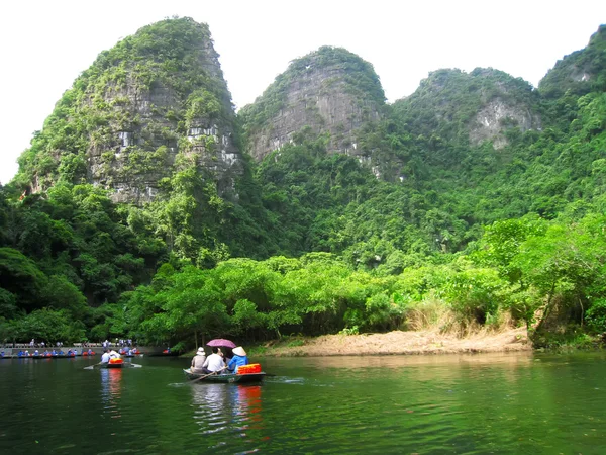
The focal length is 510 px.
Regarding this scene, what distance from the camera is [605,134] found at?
79.2 meters

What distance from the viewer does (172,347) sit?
39094 millimetres

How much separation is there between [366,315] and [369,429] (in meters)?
25.6

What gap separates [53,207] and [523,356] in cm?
5728

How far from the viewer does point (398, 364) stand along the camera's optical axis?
806 inches

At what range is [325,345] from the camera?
3169 cm

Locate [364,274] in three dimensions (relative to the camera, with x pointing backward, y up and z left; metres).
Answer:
(-41.59, -3.87, -5.03)

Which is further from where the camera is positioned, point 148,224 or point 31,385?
point 148,224

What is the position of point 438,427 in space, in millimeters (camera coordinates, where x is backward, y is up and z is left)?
(-8164, -3223, -2195)

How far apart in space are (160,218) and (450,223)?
44.3 metres

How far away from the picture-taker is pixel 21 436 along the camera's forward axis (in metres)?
8.81

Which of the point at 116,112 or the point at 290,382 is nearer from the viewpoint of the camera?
the point at 290,382

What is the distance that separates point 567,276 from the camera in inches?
804

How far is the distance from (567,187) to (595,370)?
65915 mm

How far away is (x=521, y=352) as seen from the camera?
73.6 ft

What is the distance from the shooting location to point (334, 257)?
260 ft

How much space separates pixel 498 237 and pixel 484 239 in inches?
28.8

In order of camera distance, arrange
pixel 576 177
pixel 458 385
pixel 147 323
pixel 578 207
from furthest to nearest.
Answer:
pixel 576 177, pixel 578 207, pixel 147 323, pixel 458 385

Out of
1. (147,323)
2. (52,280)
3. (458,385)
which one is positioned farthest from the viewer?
(52,280)

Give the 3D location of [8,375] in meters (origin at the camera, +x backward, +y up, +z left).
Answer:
(-21.75, -6.37, 12.67)

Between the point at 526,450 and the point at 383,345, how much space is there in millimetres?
22425

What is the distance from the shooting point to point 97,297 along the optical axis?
56875 mm
